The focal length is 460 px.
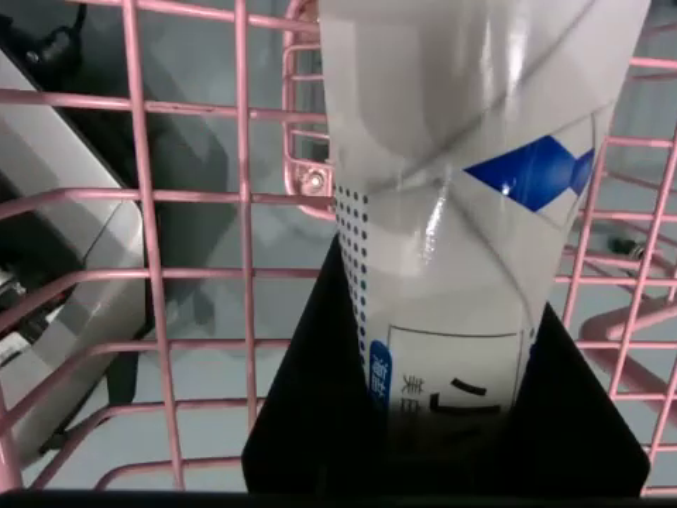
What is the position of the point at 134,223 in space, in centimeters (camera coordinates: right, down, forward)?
(-22.2, -3.3, 52.6)

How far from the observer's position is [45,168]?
500mm

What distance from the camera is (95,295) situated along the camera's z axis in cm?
56.3

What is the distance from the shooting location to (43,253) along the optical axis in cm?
54.2

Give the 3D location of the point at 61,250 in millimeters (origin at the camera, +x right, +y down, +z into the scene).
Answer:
(-307, -4, 539)

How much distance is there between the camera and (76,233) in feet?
1.732

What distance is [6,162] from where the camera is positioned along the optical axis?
49.9 centimetres

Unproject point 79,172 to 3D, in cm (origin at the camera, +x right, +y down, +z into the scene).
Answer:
(-26.6, -8.4, 49.8)

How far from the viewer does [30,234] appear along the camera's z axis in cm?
53.9

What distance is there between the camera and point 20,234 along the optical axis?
54.0 centimetres

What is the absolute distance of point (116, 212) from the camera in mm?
520

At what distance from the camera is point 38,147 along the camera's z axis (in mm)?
493
